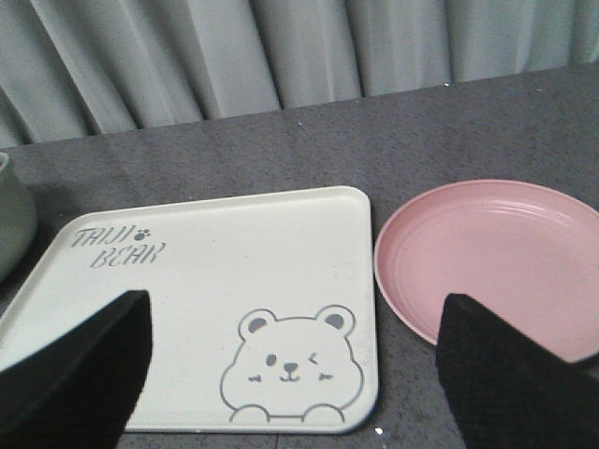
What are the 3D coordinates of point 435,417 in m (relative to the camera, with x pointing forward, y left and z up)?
(0.329, -0.097, -0.146)

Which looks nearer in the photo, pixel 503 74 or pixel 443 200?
pixel 443 200

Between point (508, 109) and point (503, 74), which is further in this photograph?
point (503, 74)

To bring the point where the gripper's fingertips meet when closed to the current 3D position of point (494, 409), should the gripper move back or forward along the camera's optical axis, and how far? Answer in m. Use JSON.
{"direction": "back", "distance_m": 0.027}

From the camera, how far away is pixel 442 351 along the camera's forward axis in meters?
0.12

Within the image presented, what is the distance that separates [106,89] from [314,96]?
0.33 m

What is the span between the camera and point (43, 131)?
31.88 inches

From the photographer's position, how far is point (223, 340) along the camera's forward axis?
414mm

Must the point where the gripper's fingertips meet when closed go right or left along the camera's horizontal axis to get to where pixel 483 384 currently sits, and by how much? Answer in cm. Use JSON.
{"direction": "right", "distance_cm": 3.9}

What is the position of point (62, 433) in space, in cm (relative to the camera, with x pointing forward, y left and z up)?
(7.7, 3.9, -3.7)

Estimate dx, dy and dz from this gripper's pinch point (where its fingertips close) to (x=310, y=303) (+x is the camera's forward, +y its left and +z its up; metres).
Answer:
(0.303, -0.011, -0.055)

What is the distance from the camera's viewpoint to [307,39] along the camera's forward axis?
666 mm

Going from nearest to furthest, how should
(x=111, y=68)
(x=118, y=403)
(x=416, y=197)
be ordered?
(x=118, y=403) < (x=416, y=197) < (x=111, y=68)

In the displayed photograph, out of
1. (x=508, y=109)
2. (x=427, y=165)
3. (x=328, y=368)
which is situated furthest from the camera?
(x=508, y=109)

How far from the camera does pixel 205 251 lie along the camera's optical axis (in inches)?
20.04

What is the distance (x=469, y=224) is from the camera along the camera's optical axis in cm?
44.9

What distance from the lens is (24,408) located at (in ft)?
0.22

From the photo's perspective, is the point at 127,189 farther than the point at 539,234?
Yes

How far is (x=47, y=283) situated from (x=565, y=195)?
54.1 centimetres

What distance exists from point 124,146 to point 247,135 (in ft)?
0.70

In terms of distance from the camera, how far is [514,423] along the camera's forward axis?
0.282ft

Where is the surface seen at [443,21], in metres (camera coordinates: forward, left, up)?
(0.622, -0.193, 0.253)

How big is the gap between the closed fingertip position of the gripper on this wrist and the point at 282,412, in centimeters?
26.4

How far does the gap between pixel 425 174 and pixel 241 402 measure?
319mm

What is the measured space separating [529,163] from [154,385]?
44.0cm

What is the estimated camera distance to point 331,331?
39.6cm

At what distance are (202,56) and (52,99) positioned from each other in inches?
10.77
